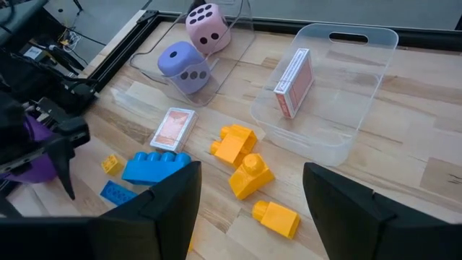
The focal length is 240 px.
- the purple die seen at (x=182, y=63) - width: 105 mm.
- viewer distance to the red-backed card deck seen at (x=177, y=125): 459 mm.
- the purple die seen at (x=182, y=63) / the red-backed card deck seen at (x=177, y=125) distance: 119 mm.
